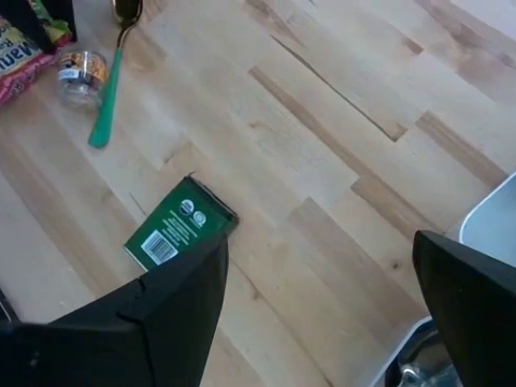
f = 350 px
### If the aim is to nudge the teal-handled metal spoon at (124, 17) so it ends up nearer the snack packet at (0, 59), should the gripper contact the teal-handled metal spoon at (124, 17) on its left or right side from the camera's perspective?
right

### Sweeping a sheet leftward across the whole view, which ends up covered last: the teal-handled metal spoon at (124, 17) or the snack packet at (0, 59)?
the snack packet

